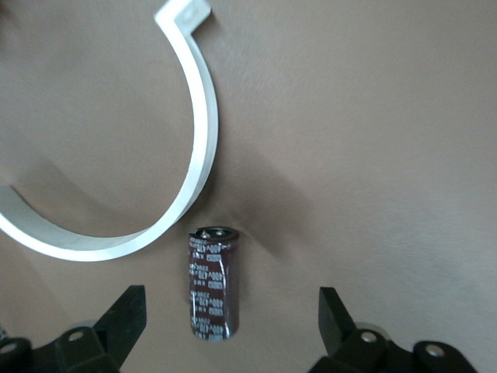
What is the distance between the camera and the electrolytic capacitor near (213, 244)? ~16.4 centimetres
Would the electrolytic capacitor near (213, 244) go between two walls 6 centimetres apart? yes
